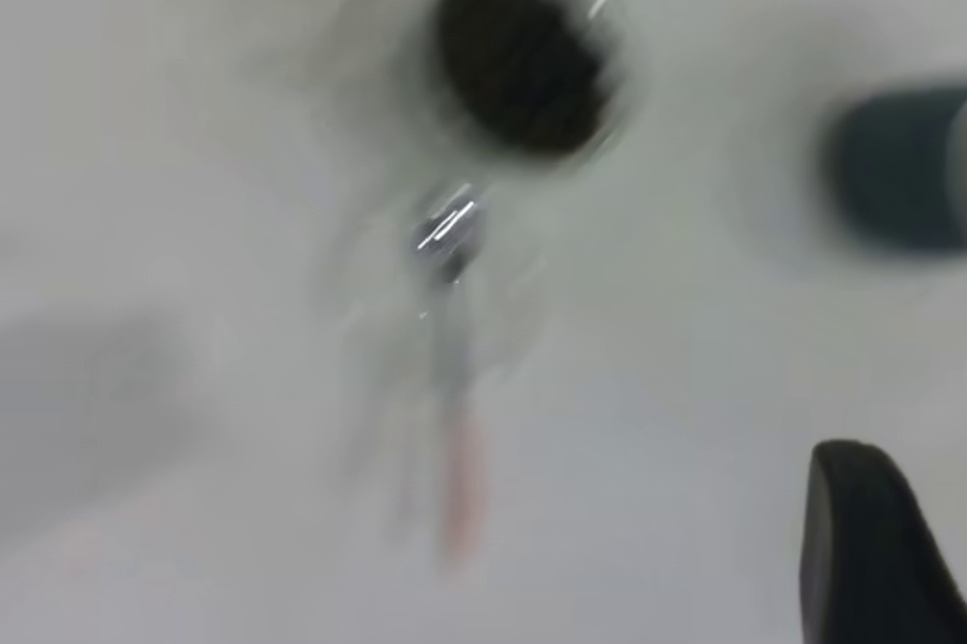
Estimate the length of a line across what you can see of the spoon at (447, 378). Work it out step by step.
True size ≈ 14.9 cm
Endpoints: (447, 556), (449, 193)
Size in pixels = √((449 − 447)² + (556 − 193)²) = 363 px
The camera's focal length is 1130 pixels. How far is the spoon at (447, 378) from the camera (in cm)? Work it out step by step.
Depth = focal length × true size ÷ size in pixels = 1130 × 14.9 ÷ 363 = 46.4 cm
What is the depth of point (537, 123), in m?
0.459
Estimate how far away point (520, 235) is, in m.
0.487
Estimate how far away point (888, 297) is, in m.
0.576
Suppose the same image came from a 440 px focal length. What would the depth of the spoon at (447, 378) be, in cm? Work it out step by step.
Depth = focal length × true size ÷ size in pixels = 440 × 14.9 ÷ 363 = 18.1 cm
